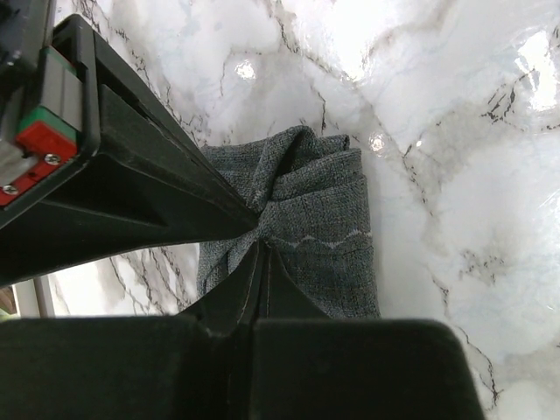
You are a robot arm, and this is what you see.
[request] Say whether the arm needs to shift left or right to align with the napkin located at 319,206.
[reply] Right.
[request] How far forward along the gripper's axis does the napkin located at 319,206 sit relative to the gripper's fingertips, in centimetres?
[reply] 1.5 cm.
